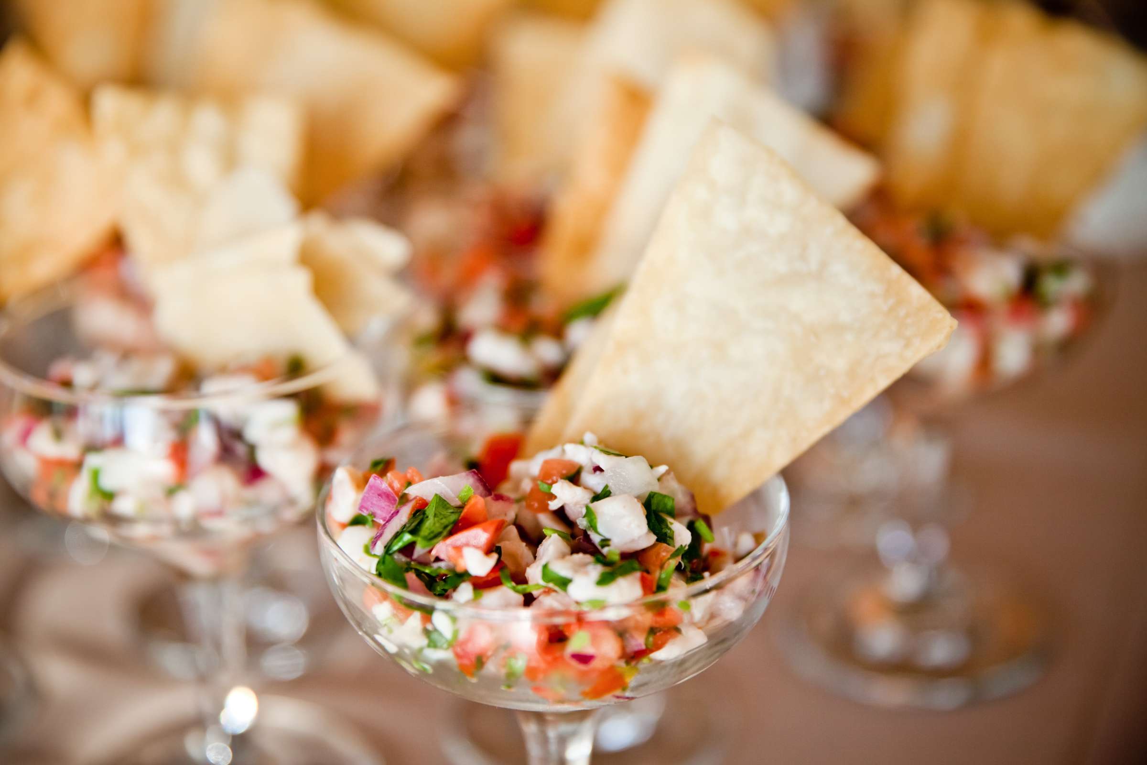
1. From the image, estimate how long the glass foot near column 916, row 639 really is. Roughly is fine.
Roughly 72 millimeters
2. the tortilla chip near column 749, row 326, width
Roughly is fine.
Roughly 56 millimeters
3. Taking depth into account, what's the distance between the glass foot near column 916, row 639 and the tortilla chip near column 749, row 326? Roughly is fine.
Roughly 180 millimeters
